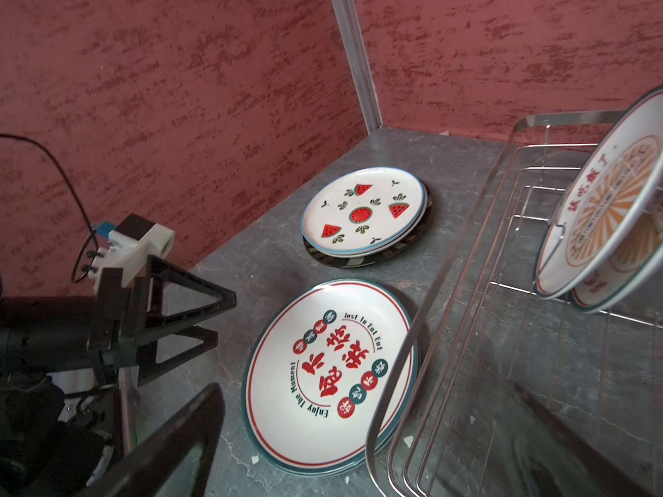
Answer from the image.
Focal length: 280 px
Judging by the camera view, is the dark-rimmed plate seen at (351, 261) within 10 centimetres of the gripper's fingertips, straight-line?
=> nope
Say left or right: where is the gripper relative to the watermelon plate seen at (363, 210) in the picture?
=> left
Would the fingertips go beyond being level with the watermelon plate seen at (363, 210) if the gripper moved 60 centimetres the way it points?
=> yep
